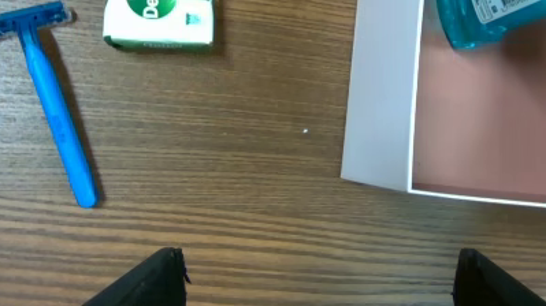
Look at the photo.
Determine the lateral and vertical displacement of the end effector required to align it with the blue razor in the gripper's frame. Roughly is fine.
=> The move is 6 inches to the left and 1 inch up.
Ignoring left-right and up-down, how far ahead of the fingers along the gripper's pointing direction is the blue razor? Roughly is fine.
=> 6 inches more.
